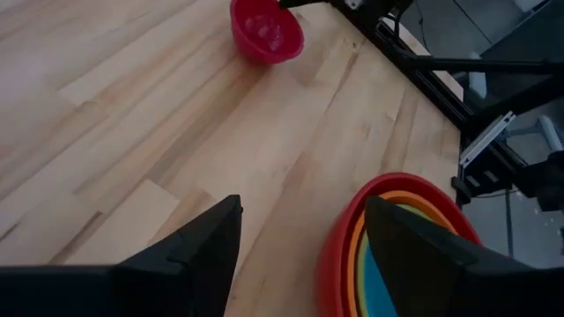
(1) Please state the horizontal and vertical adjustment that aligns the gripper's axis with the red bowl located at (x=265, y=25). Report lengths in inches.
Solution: 1.6 inches to the left and 4.0 inches up
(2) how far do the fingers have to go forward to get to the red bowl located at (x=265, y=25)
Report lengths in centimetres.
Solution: About 38.0 centimetres
